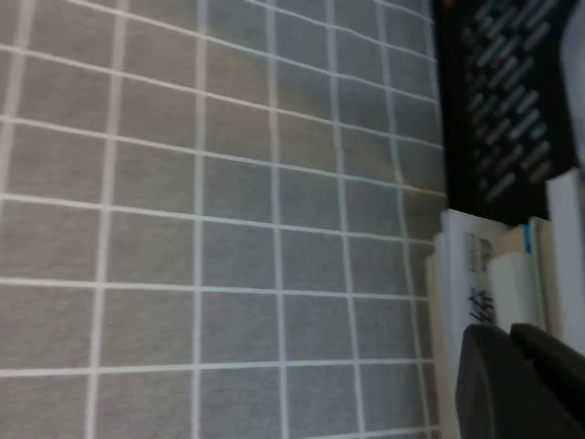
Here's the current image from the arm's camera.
[request] From the camera, how far is the grid cloth seen at (228, 229)? No need to be exact. Tell me briefly.
[reply] Estimated at 324 mm.
[request] Which one is less deep in the scene, the point at (500, 146) or the point at (207, 350)? Tell me briefly.
[reply] Should be the point at (207, 350).
[request] hey which is further back, the point at (313, 189) or the point at (25, 221)
Tell me briefly.
[reply] The point at (313, 189), by depth.
[request] Need to know the nearer one: the point at (306, 183) or the point at (508, 423). Answer in a sentence.
[reply] The point at (508, 423) is closest.
